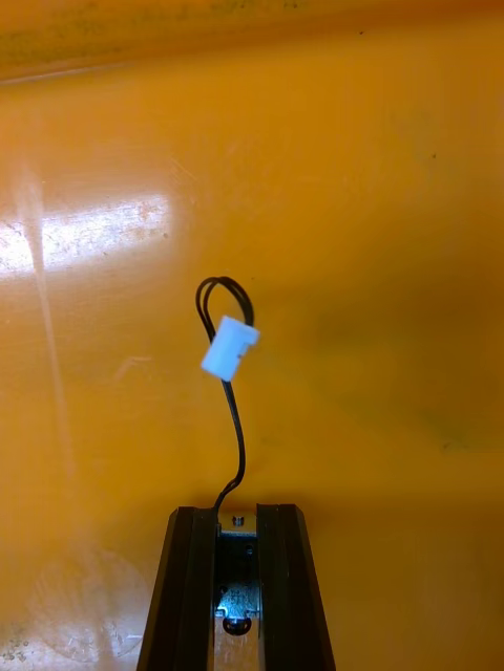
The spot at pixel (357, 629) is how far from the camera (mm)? 107 millimeters
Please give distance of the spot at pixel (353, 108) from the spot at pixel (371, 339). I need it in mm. 56 millimeters
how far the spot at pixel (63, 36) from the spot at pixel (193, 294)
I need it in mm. 68 millimeters
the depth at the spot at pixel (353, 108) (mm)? 98 millimeters
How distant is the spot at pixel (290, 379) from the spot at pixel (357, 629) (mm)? 69 millimeters
